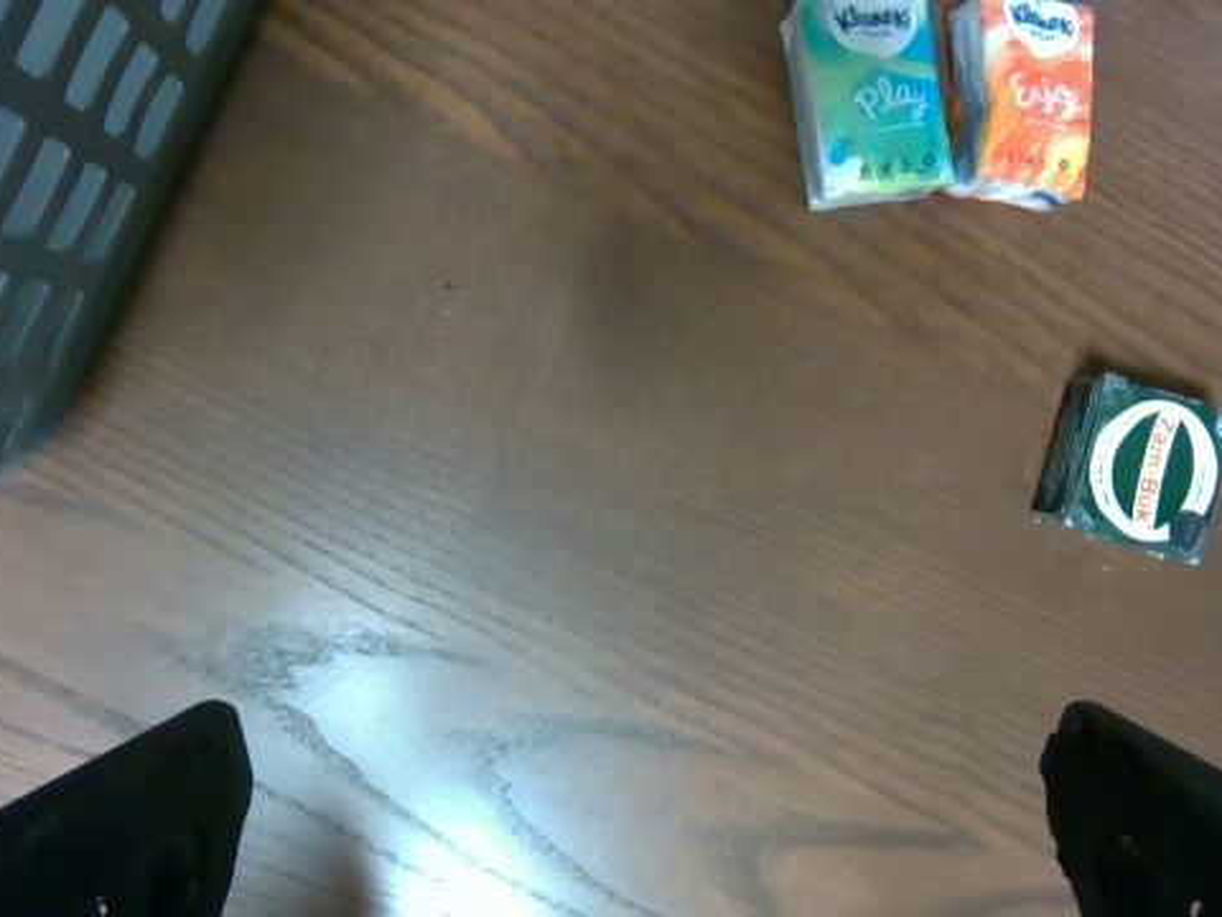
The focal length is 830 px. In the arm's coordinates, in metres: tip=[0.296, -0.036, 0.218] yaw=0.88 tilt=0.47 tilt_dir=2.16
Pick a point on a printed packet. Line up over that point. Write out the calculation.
Printed packet: at (1022, 39)
Spot straight below the gripper: (551, 540)
Gap right in the picture ≈ 0.168 m
Gap up in the picture ≈ 0.188 m
Picture right, in the arm's axes = (cos(yaw), sin(yaw)) = (cos(0.88), sin(0.88)) = (0.637, 0.771)
Picture up, in the arm's axes = (-sin(yaw), cos(yaw)) = (-0.771, 0.637)
Move = gap right × picture right + gap up × picture up = 0.168 × (0.637, 0.771) + 0.188 × (-0.771, 0.637) = (-0.038, 0.249) m
New position = tip + move = (0.296, -0.036) + (-0.038, 0.249) = (0.258, 0.213) m
Distance to move = √((-0.038)² + 0.249²) = 0.252 m
Lined up before the move (within 0.02 m)? 0.252 ≥ 0.02, so no
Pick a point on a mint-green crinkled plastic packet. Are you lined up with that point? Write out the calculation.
Mint-green crinkled plastic packet: at (864, 52)
Spot straight below the gripper: (551, 540)
Gap right in the picture ≈ 0.110 m
Gap up in the picture ≈ 0.181 m
Picture right, in the arm's axes = (cos(yaw), sin(yaw)) = (cos(0.88), sin(0.88)) = (0.637, 0.771)
Picture up, in the arm's axes = (-sin(yaw), cos(yaw)) = (-0.771, 0.637)
Move = gap right × picture right + gap up × picture up = 0.110 × (0.637, 0.771) + 0.181 × (-0.771, 0.637) = (-0.069, 0.200) m
New position = tip + move = (0.296, -0.036) + (-0.069, 0.200) = (0.227, 0.164) m
Distance to move = √((-0.069)² + 0.200²) = 0.212 m
Lined up (within 0.02 m)? 0.212 ≥ 0.02, so no
